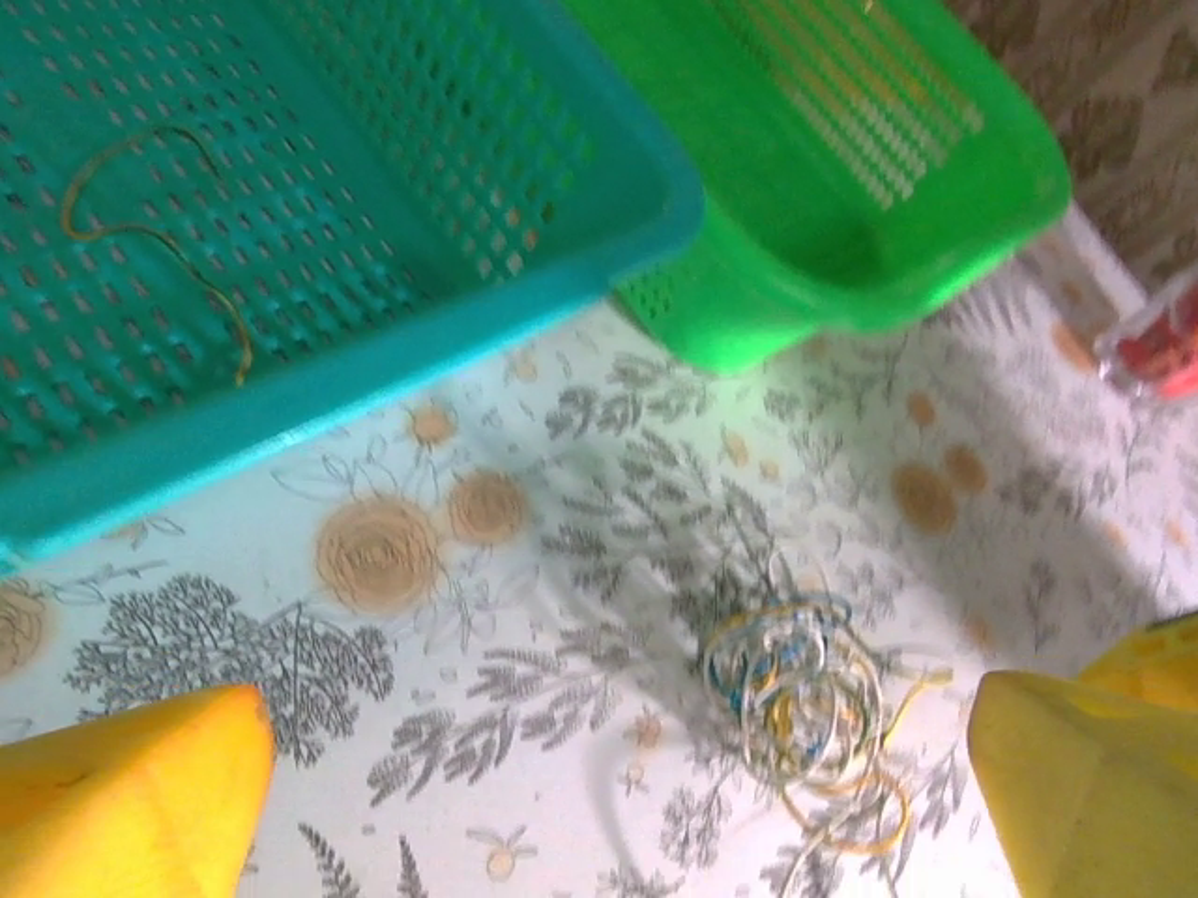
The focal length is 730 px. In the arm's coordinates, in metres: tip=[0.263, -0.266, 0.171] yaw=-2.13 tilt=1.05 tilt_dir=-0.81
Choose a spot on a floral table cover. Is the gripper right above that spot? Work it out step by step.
Floral table cover: at (468, 590)
Spot straight below the gripper: (413, 815)
Offset right in the picture ≈ 0.010 m
Offset up in the picture ≈ 0.070 m
Picture right, in the arm's axes = (cos(yaw), sin(yaw)) = (cos(-2.13), sin(-2.13)) = (-0.531, -0.848)
Picture up, in the arm's axes = (-sin(yaw), cos(yaw)) = (0.848, -0.531)
Move = offset right × picture right + offset up × picture up = 0.010 × (-0.531, -0.848) + 0.070 × (0.848, -0.531) = (0.054, -0.046) m
Goal = tip + move = (0.263, -0.266) + (0.054, -0.046) = (0.317, -0.312) m
Distance to move = √(0.054² + (-0.046)²) = 0.071 m
Lined up (within 0.02 m)? 0.071 ≥ 0.02, so no
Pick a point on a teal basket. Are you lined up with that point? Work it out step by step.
Teal basket: at (438, 176)
Spot straight below the gripper: (413, 815)
Offset right in the picture ≈ -0.026 m, after correcting for the viewing angle (in raw pixels, the point is right of the landing spot)
Offset up in the picture ≈ 0.227 m
Picture right, in the arm's axes = (cos(yaw), sin(yaw)) = (cos(-2.13), sin(-2.13)) = (-0.531, -0.848)
Picture up, in the arm's axes = (-sin(yaw), cos(yaw)) = (0.848, -0.531)
Move = offset right × picture right + offset up × picture up = -0.026 × (-0.531, -0.848) + 0.227 × (0.848, -0.531) = (0.206, -0.098) m
Goal = tip + move = (0.263, -0.266) + (0.206, -0.098) = (0.469, -0.364) m
Distance to move = √(0.206² + (-0.098)²) = 0.228 m
Lined up (within 0.02 m)? 0.228 ≥ 0.02, so no
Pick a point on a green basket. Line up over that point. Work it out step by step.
Green basket: at (875, 159)
Spot straight below the gripper: (413, 815)
Offset right in the picture ≈ 0.217 m
Offset up in the picture ≈ 0.351 m
Picture right, in the arm's axes = (cos(yaw), sin(yaw)) = (cos(-2.13), sin(-2.13)) = (-0.531, -0.848)
Picture up, in the arm's axes = (-sin(yaw), cos(yaw)) = (0.848, -0.531)
Move = offset right × picture right + offset up × picture up = 0.217 × (-0.531, -0.848) + 0.351 × (0.848, -0.531) = (0.182, -0.370) m
Goal = tip + move = (0.263, -0.266) + (0.182, -0.370) = (0.445, -0.636) m
Distance to move = √(0.182² + (-0.370)²) = 0.412 m
Lined up to begin with (within 0.02 m)? 0.412 ≥ 0.02, so no
